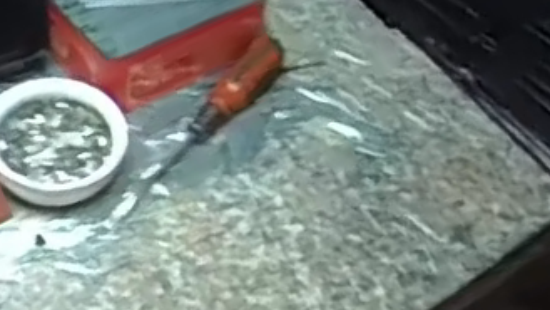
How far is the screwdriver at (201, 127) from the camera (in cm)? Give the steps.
Opposite edges: (110, 218), (282, 46)
True size across the line of sight ≈ 13.3 cm
Size in the image = √((282 − 110)² + (218 − 46)²) = 243 px
Focal length ≈ 990 px
Depth = focal length × true size / size in the image = 990 × 13.3 / 243 = 54.2 cm
